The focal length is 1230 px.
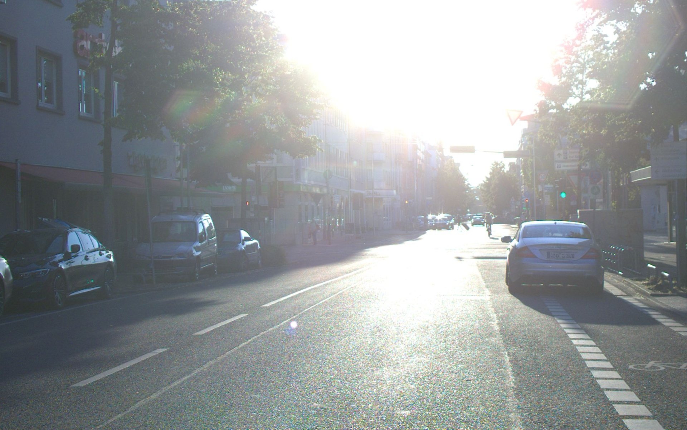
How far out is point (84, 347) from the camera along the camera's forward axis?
52.6 ft

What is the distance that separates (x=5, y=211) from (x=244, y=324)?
1333cm

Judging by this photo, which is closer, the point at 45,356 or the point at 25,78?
the point at 45,356

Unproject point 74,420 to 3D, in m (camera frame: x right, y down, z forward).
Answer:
(-2.16, 1.68, 9.91)

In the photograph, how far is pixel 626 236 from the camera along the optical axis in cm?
3865

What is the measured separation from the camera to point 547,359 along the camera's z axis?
14066 millimetres

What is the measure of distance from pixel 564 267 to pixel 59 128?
54.2 feet

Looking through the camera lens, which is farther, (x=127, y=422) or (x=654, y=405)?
(x=654, y=405)

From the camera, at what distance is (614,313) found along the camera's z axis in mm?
21796

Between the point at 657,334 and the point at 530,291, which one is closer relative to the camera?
the point at 657,334

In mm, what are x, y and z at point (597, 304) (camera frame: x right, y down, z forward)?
(4988, 1823, 23919)

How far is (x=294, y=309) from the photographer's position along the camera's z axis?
856 inches

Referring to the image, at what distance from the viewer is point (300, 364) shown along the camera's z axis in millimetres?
13263

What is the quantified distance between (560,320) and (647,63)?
661 cm

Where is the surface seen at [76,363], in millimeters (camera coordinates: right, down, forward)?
(-3060, 1751, 14192)

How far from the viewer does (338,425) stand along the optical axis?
942 centimetres

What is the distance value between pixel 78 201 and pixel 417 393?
85.4 ft

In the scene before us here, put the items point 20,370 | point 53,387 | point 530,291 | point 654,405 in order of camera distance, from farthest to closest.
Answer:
point 530,291 > point 20,370 > point 53,387 > point 654,405

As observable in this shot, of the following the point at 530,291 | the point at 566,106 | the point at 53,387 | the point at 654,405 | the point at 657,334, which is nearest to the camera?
the point at 654,405

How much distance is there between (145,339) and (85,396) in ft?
18.2

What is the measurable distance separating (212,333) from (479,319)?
4.58 metres

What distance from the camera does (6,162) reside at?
3018cm

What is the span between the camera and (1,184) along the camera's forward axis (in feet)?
88.0
